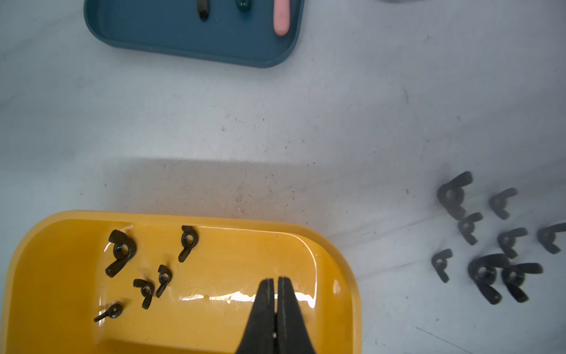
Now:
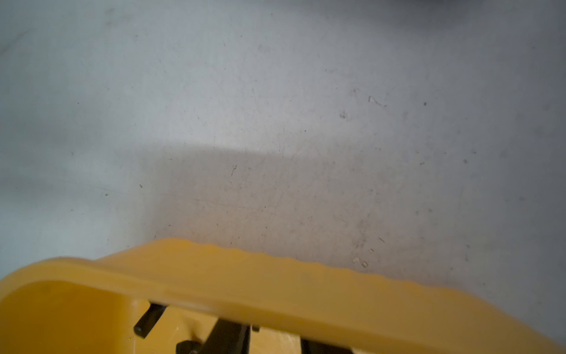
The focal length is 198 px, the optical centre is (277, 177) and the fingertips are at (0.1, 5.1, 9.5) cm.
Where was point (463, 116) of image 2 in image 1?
[282, 124]
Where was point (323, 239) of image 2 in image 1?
[219, 201]
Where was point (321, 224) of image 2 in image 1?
[217, 191]
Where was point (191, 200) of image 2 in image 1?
[139, 189]
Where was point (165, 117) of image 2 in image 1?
[119, 140]
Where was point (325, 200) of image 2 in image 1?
[218, 177]
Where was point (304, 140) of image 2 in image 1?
[203, 145]
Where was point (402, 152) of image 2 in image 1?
[255, 145]
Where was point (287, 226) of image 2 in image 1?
[198, 196]
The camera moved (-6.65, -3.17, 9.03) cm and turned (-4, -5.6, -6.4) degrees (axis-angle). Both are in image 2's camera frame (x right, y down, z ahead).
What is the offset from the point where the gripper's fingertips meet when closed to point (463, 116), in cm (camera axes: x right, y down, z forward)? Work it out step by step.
Same point in image 1: (282, 124)
Lens distortion: small
With the camera's turn undone = (282, 124) rotated by (4, 5.6, 6.4) degrees = (309, 110)
Parallax in x = 309 − 463 = -154 px
Pixels from centre = 309 − 277 = 32 px
Depth = (focal length × move right − pixels from centre × move ahead) / parallax = (198 × (-6.65) − 32 × 9.03) / (-154) = (-1316.7 − 288.96) / (-154) = -1605.66 / (-154) = 10.4 cm
Right of the camera ≈ 9.8 cm
Down from the camera ≈ -3.0 cm
Offset = (right, down, depth) − fingertips = (9.8, -3.0, 10.4) − (0.1, 5.1, 9.5) = (9.7, -8.1, 0.9) cm
Between the fingers? no
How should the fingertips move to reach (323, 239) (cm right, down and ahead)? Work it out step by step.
Same point in image 1: (219, 201)
Lens distortion: small
With the camera's turn undone = (219, 201) rotated by (4, 5.6, 6.4) degrees = (238, 181)
Parallax in x = 238 − 323 = -85 px
Pixels from centre = 238 − 277 = -39 px
Depth = (focal length × move right − pixels from centre × move ahead) / parallax = (198 × (-6.65) − (-39) × 9.03) / (-85) = (-1316.7 − (-352.17)) / (-85) = -964.53 / (-85) = 11.3 cm
Right of the camera ≈ 2.6 cm
Down from the camera ≈ 3.4 cm
Offset = (right, down, depth) − fingertips = (2.6, 3.4, 11.3) − (0.1, 5.1, 9.5) = (2.5, -1.7, 1.8) cm
Between the fingers? no
